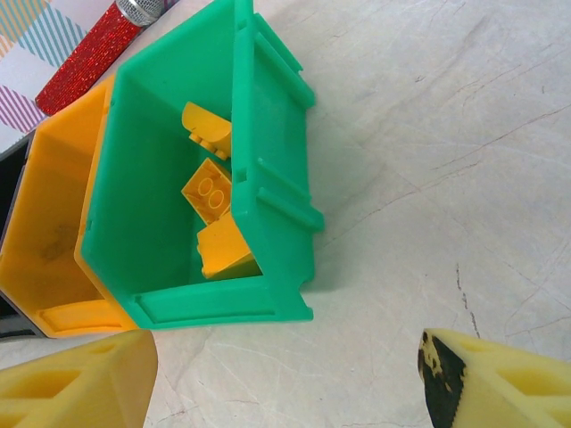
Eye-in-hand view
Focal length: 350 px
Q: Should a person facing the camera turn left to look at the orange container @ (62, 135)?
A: no
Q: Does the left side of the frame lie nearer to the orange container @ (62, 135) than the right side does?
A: yes
